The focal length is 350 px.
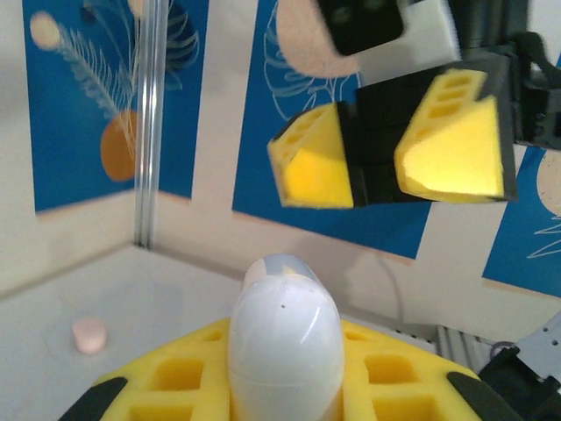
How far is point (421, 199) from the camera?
0.188 metres

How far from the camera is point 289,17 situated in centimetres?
67.8

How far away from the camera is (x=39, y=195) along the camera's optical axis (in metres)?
0.613

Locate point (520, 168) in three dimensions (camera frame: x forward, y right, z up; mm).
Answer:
(601, 421, 72)

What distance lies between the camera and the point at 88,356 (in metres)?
0.486

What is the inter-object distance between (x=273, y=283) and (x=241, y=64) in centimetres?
74.5

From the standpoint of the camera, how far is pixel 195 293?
2.241 ft

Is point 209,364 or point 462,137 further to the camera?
point 462,137

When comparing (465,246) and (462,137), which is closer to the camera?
(462,137)

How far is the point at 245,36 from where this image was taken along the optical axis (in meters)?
0.713

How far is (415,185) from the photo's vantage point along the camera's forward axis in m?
0.113

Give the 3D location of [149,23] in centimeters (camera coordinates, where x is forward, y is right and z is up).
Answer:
(75.0, -28.9, 41.0)

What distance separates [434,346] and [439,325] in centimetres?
7.0

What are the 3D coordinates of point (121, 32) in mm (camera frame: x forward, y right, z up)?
(702, -328, 364)

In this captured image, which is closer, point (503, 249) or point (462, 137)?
point (462, 137)

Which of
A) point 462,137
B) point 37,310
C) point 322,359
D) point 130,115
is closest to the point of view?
point 322,359

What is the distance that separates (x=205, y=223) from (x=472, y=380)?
2.674ft

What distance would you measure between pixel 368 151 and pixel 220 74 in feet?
2.087

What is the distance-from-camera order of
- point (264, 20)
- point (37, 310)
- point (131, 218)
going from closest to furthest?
point (37, 310)
point (264, 20)
point (131, 218)

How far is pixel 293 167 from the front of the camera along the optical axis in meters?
0.147

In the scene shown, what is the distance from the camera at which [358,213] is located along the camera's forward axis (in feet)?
2.338

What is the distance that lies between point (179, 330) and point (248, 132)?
42.7cm

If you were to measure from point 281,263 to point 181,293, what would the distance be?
65.0cm
